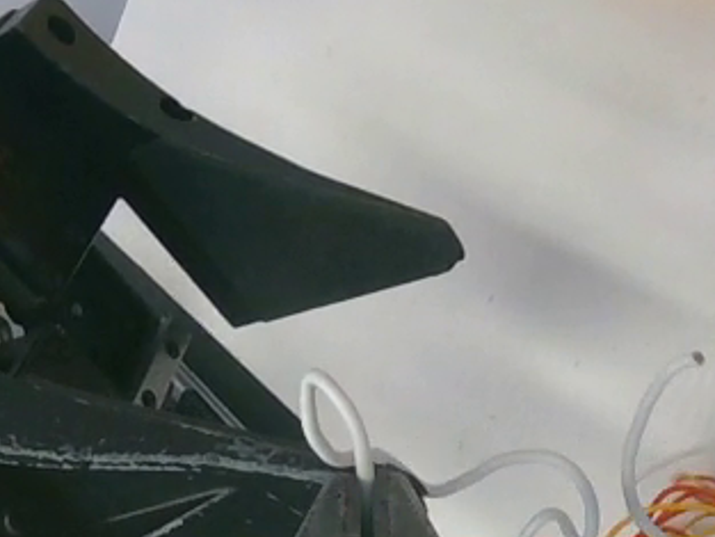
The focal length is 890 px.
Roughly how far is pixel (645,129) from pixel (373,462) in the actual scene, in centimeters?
Somewhere around 24.8 centimeters.
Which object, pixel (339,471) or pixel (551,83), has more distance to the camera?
Pixel (551,83), it's more distant.
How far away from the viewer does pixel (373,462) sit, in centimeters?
14.4 centimeters or so.
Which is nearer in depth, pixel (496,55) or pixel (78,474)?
Pretty sure it's pixel (78,474).
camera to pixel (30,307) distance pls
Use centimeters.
Somewhere near 21.0 centimeters.
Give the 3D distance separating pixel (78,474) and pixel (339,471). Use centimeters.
It's about 5.9 centimeters.
